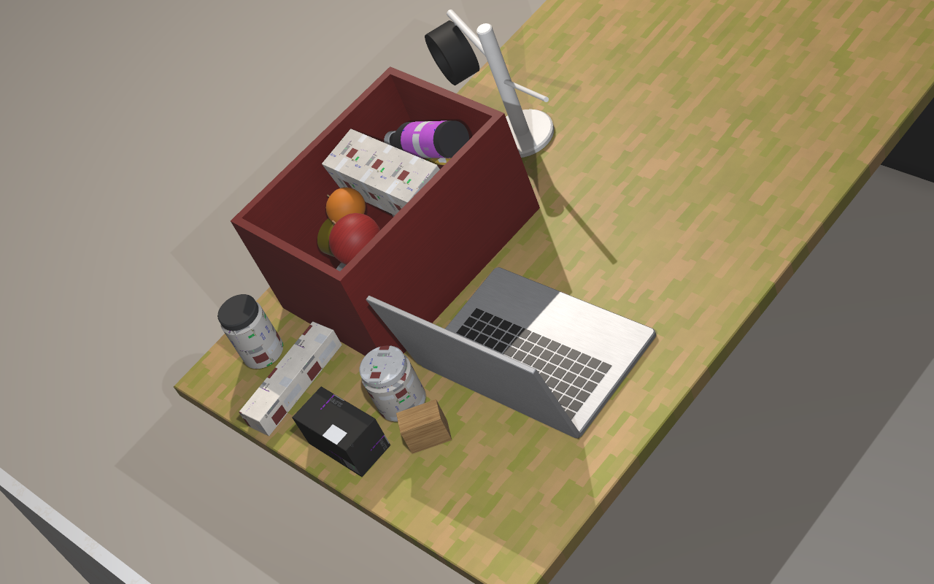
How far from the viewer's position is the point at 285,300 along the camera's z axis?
248.5cm

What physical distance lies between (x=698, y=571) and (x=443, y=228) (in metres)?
0.954

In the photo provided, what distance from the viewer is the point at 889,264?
10.526 ft

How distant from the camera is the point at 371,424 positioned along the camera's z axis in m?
2.223

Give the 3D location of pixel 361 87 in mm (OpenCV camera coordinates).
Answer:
(-286, -553, 4104)

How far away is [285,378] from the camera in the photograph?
237.0 cm

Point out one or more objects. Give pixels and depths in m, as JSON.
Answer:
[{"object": "jar", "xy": [250, 331], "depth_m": 2.385}]

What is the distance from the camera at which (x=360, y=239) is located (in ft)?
7.600

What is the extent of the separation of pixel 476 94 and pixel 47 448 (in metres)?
1.508

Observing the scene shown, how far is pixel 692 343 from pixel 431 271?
42.2cm

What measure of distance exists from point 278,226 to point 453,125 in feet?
1.075

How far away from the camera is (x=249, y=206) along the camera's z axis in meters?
2.378

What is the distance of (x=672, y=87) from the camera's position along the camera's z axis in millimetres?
2596

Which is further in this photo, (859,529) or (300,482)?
(300,482)

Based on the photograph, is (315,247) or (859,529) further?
(859,529)

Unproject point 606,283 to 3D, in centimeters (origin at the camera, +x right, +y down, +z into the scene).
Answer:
(21.8, -1.3, 235.7)

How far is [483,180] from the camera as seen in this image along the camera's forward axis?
237.0 centimetres
